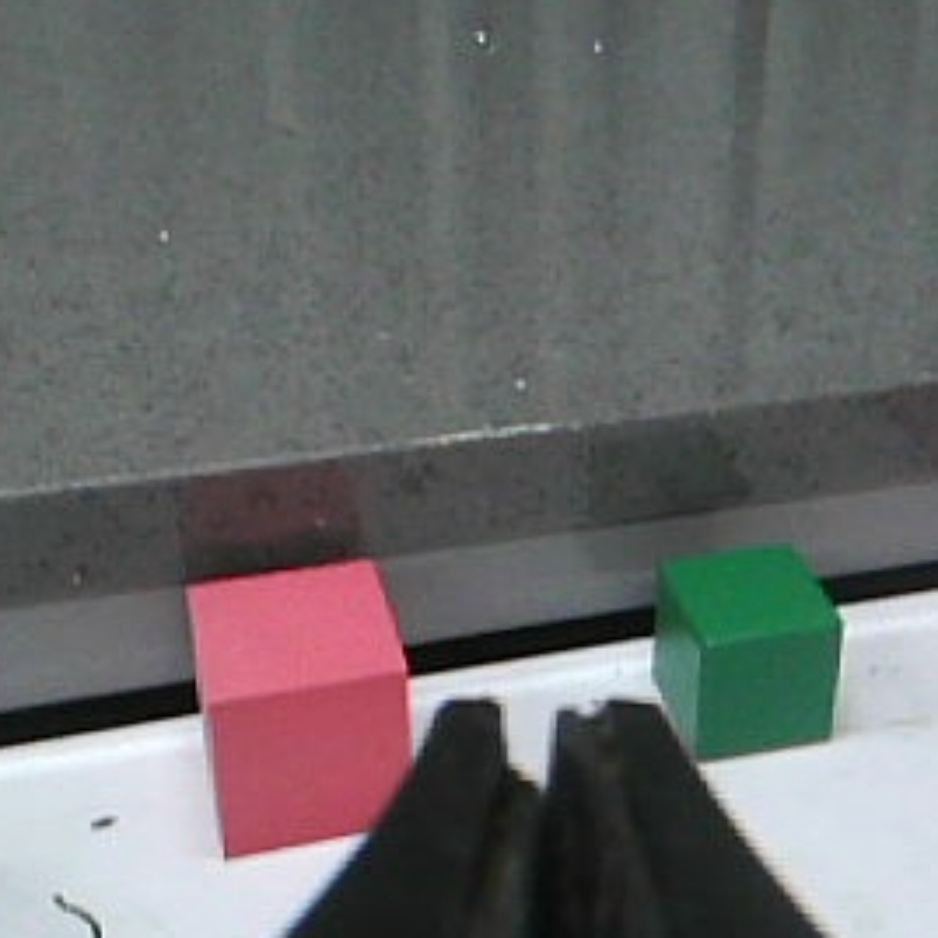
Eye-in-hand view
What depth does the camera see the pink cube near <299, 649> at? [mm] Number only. 513
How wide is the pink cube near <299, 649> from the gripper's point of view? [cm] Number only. 5.9
